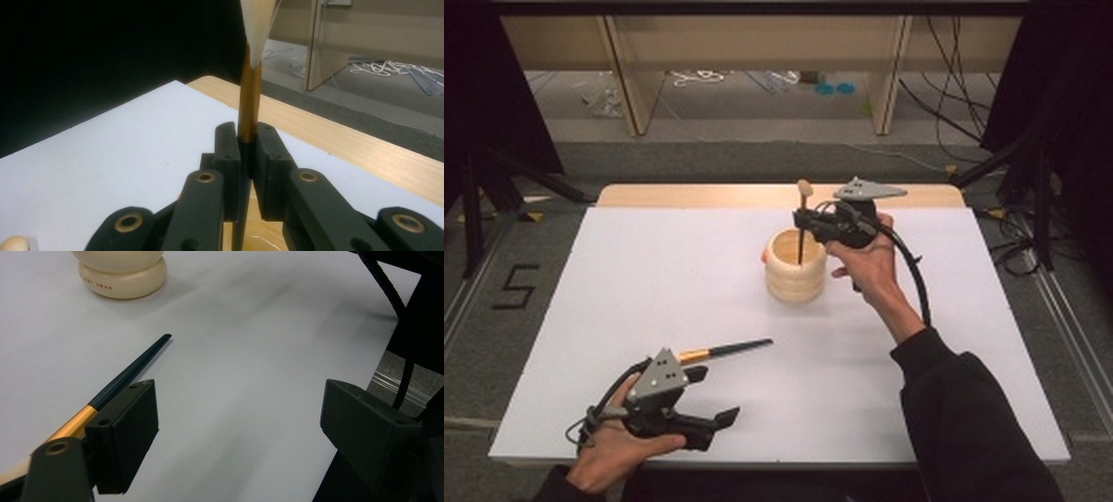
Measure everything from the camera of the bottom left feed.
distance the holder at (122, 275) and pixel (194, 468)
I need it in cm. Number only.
21.2
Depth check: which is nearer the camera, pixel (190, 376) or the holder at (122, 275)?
pixel (190, 376)
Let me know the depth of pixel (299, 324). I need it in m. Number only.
0.282
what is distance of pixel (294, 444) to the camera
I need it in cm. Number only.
17.9
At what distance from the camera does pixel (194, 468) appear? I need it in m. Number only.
0.158
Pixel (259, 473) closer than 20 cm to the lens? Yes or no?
yes
